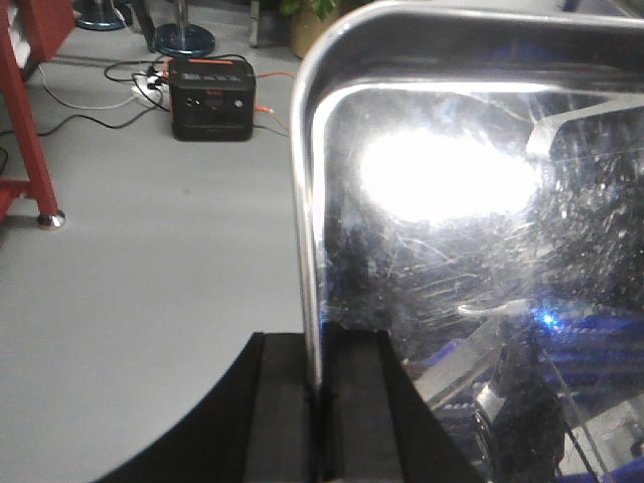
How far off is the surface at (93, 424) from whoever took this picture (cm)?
approximately 116.0 centimeters
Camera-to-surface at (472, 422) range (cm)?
approximately 17.2 centimeters
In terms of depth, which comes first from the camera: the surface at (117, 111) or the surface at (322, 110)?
the surface at (322, 110)
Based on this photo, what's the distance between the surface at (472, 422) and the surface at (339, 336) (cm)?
approximately 9.1 centimeters
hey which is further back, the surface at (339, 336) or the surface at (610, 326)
the surface at (610, 326)
